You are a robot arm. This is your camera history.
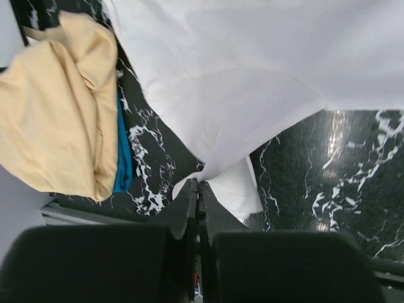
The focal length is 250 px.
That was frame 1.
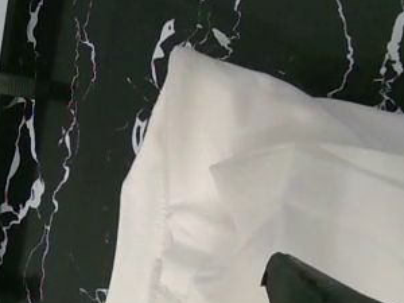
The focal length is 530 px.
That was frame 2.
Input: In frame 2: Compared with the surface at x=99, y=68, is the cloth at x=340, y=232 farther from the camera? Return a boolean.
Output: false
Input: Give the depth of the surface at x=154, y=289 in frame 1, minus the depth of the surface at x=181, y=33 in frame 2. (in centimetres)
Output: -25.2 cm
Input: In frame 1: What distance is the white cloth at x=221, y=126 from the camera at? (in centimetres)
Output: around 27.4 cm
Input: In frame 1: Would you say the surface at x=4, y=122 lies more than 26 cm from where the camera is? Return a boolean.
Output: true
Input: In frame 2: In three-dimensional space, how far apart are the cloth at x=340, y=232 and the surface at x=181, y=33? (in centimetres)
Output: around 13.2 cm
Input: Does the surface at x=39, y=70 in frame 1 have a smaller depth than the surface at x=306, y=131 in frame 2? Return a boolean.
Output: false
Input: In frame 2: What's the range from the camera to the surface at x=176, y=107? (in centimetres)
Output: around 25.0 cm
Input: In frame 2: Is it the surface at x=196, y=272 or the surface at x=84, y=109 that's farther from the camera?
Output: the surface at x=84, y=109
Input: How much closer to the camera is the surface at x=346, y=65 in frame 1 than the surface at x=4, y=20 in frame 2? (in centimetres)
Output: 10.1 cm
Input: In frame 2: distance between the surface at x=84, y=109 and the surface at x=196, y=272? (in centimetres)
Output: around 12.4 cm
